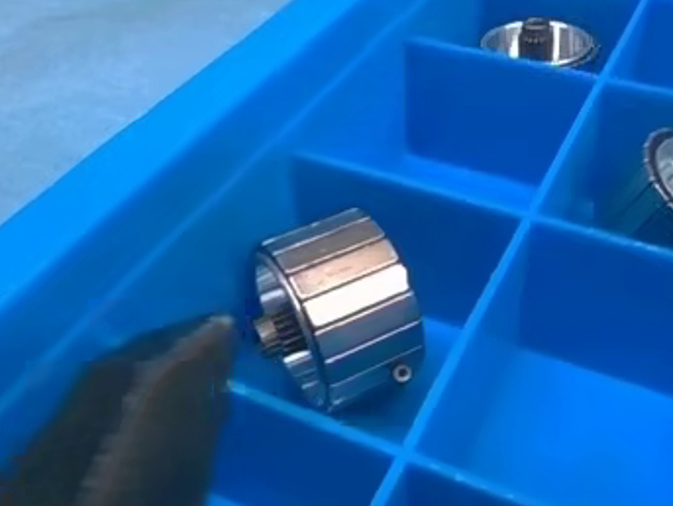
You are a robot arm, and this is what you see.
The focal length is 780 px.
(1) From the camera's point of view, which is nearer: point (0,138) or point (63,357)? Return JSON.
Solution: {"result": "point (63,357)"}
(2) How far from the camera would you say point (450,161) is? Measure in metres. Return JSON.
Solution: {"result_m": 0.212}
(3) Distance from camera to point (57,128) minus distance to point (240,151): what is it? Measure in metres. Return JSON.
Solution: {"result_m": 0.088}
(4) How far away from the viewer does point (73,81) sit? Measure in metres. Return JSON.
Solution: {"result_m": 0.260}
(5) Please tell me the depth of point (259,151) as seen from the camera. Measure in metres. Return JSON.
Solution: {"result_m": 0.156}
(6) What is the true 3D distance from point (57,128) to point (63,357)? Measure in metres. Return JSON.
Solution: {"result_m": 0.140}
